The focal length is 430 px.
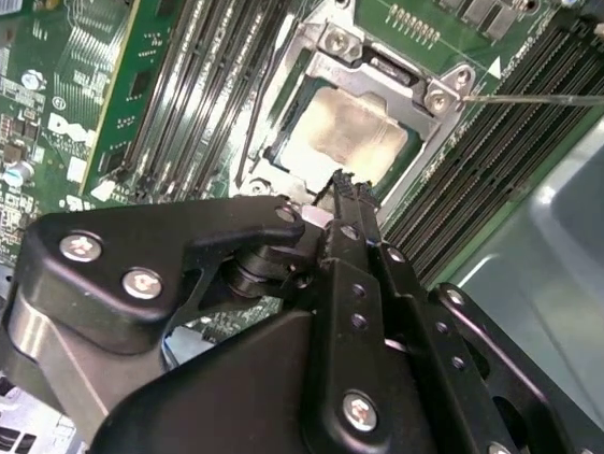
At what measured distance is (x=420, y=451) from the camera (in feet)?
0.223

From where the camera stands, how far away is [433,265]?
0.716ft

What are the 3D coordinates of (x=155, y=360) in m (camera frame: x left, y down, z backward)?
(0.024, 0.022, -0.070)

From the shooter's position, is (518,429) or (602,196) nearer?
(518,429)

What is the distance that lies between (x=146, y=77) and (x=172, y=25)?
0.021 m

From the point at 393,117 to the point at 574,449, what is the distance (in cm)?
12.6

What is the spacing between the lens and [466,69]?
0.539 ft

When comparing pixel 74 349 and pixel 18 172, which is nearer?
pixel 74 349

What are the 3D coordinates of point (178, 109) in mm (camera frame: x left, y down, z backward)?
(50, -48, -174)

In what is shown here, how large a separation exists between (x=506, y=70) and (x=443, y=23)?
1.29 inches

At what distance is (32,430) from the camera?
0.756 ft

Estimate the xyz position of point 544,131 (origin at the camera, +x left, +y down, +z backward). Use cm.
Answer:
(-10.4, -4.1, -17.8)

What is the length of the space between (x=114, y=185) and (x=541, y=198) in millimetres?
189

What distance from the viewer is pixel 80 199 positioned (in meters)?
0.202

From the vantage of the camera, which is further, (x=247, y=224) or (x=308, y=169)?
(x=308, y=169)

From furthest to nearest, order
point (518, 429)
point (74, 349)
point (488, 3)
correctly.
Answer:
point (488, 3) > point (518, 429) > point (74, 349)

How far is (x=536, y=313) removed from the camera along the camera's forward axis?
0.555 feet

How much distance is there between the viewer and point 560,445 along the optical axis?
0.080 metres

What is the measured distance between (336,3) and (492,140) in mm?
85

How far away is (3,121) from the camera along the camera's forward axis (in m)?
0.179

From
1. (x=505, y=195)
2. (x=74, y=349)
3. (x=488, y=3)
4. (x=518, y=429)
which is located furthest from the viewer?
(x=505, y=195)

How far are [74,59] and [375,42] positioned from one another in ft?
0.378

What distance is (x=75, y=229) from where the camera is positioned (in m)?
0.073
